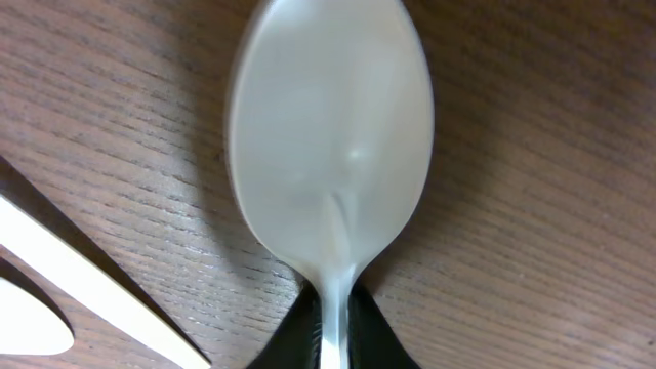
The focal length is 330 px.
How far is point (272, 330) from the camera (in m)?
0.102
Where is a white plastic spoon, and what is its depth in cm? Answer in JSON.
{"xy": [331, 126], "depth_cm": 6.9}
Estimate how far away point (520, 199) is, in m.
0.081
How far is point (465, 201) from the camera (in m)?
0.081
